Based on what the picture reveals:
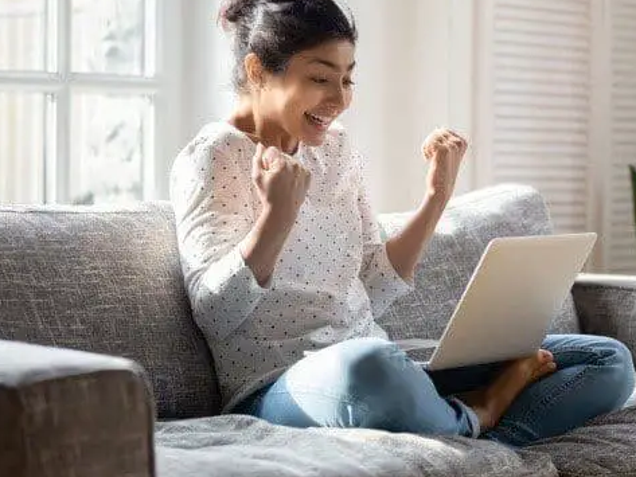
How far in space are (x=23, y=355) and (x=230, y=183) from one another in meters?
0.84

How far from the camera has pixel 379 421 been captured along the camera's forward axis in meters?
2.35

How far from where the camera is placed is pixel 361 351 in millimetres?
2386

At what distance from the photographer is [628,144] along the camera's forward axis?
460cm

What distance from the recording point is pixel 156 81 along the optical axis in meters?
3.76

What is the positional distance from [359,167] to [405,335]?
33 centimetres

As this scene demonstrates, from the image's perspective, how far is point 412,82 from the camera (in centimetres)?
409

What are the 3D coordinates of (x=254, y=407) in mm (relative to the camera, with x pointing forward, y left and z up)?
(2600, 102, -272)

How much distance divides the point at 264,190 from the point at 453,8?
173 cm

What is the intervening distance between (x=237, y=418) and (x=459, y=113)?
1.78 m

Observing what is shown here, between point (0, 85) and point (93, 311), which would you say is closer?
point (93, 311)

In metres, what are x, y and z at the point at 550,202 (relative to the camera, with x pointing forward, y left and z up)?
(4.40, -0.64, 0.10)

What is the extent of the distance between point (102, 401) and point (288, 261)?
0.94 m

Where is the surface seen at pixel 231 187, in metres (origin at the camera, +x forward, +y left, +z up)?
(2.67, 0.14, 0.08)

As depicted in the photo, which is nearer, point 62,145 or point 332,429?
point 332,429

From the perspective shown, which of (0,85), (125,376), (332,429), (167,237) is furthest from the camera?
(0,85)

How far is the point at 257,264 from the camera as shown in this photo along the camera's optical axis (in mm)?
2492

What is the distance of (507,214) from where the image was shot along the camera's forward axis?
3362mm

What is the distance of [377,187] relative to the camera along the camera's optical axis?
4.03 m

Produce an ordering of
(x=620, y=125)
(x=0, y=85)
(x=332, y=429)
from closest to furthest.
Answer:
(x=332, y=429) < (x=0, y=85) < (x=620, y=125)

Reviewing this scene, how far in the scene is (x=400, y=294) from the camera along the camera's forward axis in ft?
9.80

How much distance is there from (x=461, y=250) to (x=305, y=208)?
534 mm

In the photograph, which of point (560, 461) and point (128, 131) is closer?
point (560, 461)
